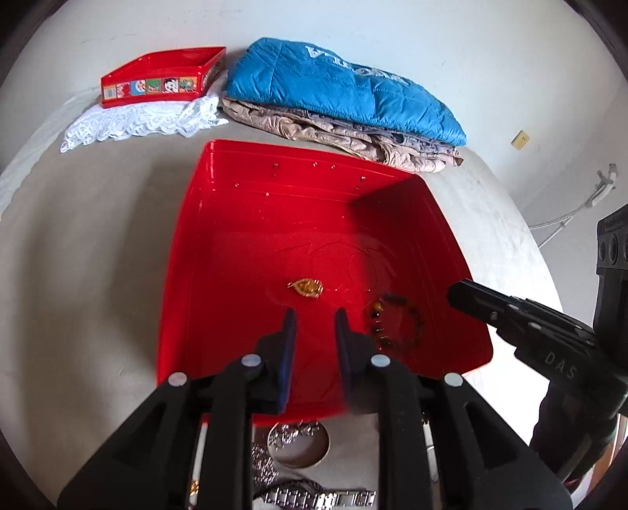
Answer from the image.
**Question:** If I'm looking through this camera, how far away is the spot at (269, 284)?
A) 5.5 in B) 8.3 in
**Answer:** B

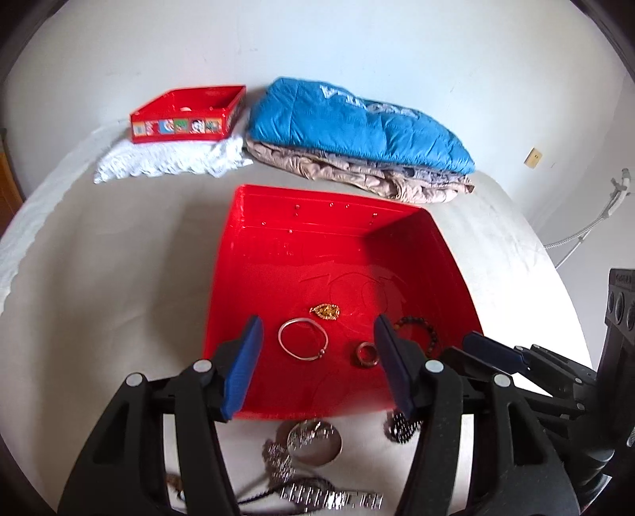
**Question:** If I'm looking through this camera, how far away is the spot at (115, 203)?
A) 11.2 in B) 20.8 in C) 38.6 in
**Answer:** A

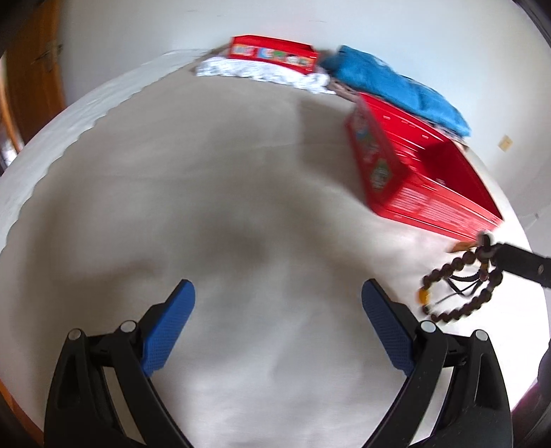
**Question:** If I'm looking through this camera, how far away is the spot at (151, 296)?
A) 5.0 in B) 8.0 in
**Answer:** A

